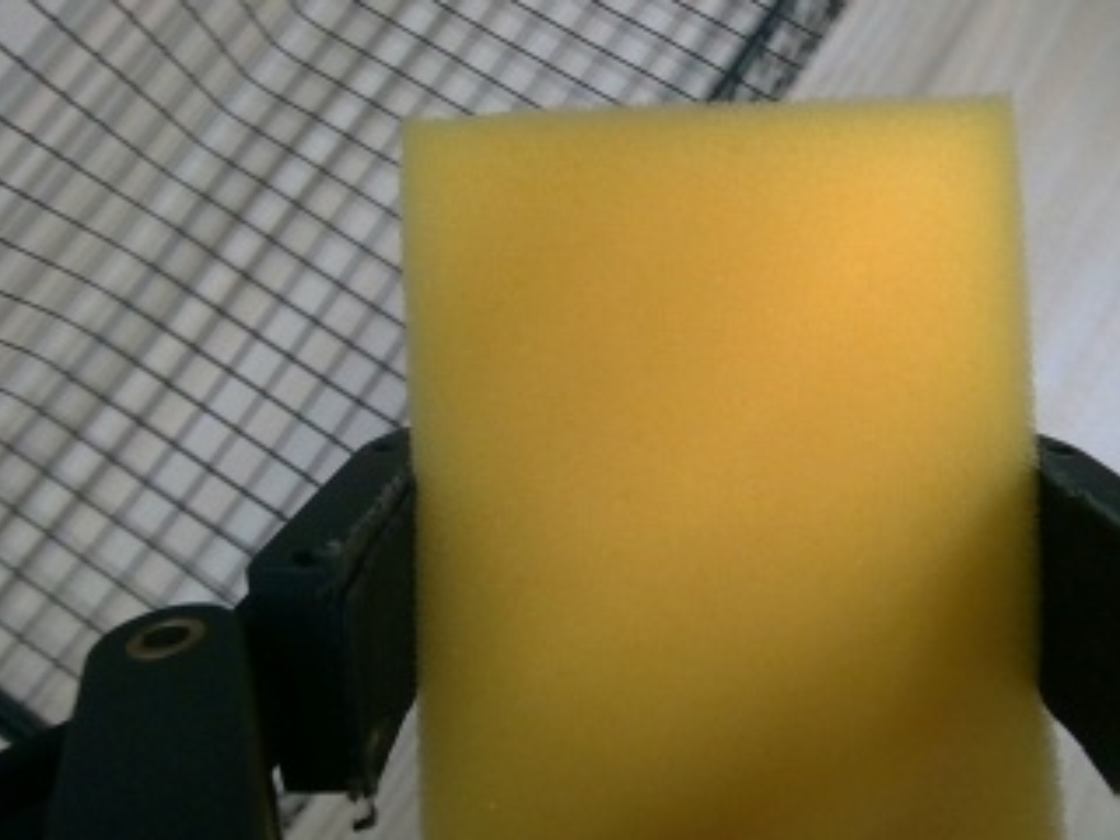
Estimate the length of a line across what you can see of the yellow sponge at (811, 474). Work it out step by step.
True size ≈ 6.6 cm
Edges: (417, 486), (1029, 468)
Size in pixels = √((1029 - 417)² + (486 - 468)²) = 612 px
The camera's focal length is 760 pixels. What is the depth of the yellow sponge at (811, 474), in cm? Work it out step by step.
Distance = focal length × true size / size in pixels = 760 × 6.6 / 612 = 8.2 cm
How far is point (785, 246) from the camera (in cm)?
7.7
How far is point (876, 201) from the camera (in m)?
0.077
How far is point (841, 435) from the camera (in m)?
0.078
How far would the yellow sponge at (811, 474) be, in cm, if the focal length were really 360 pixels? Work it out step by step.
Distance = focal length × true size / size in pixels = 360 × 6.6 / 612 = 3.9 cm
